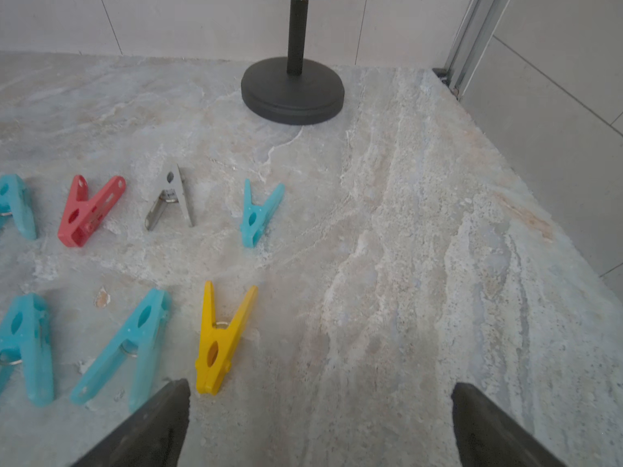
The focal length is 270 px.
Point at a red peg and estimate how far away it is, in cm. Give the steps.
Location: (84, 213)
Endpoints: (69, 193), (102, 218)
Apparent span = sqrt((102 - 69)**2 + (218 - 193)**2) = 41 px
Actual span ~ 2.7 cm
Depth = focal length * actual span / apparent span = 270 * 2.7 / 41 = 17.8 cm
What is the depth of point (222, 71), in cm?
32.9
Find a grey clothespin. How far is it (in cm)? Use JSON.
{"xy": [172, 180], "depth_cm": 21.0}
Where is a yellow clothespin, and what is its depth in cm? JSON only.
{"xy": [221, 338], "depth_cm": 13.9}
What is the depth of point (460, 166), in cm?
26.6
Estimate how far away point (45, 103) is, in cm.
26.0
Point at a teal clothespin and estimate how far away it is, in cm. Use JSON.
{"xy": [19, 343], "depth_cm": 13.1}
